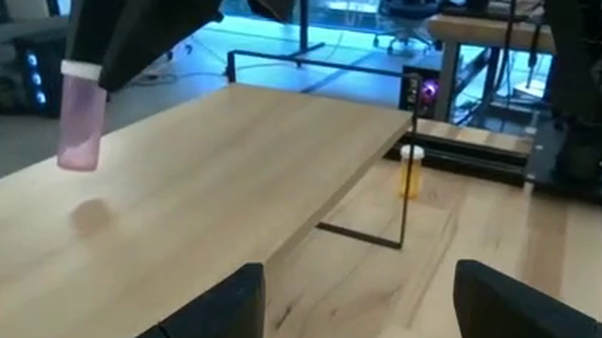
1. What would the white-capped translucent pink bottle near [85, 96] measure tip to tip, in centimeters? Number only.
6.3
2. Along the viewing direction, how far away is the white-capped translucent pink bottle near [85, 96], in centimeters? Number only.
27.9
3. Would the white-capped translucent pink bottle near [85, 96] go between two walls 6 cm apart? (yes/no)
Yes
